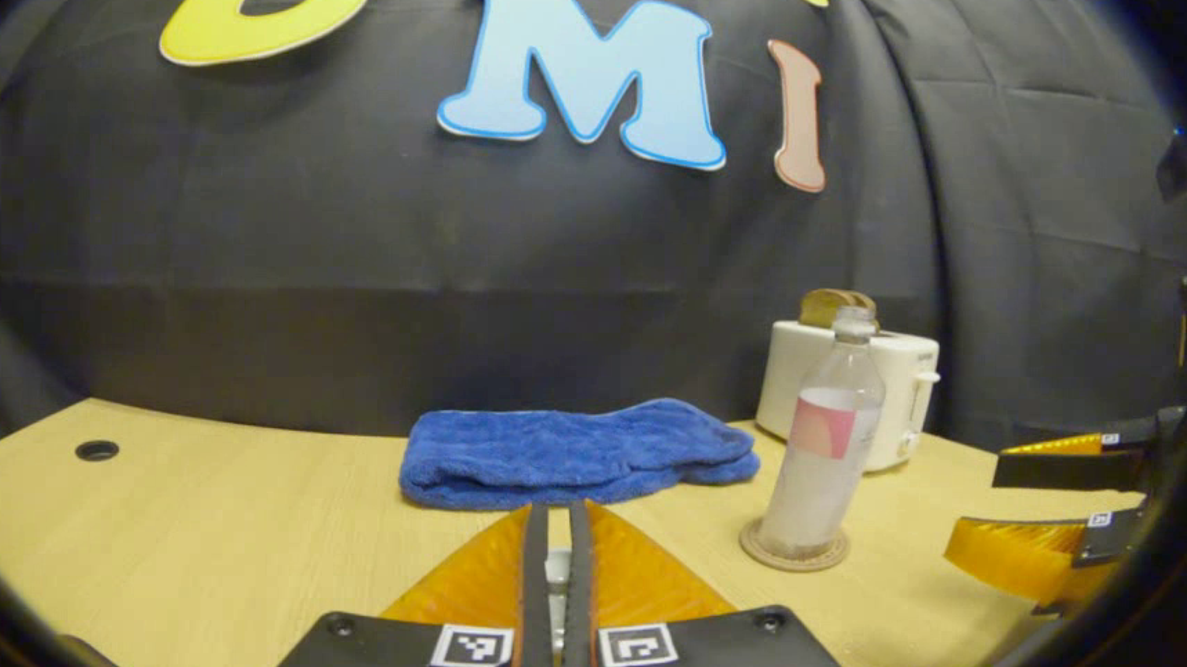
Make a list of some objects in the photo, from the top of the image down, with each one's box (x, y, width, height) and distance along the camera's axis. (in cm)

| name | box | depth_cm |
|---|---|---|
| clear plastic bottle | [756, 307, 130, 252] | 22.3 |
| white toaster | [756, 320, 184, 152] | 34.8 |
| blue towel | [399, 399, 360, 111] | 34.4 |

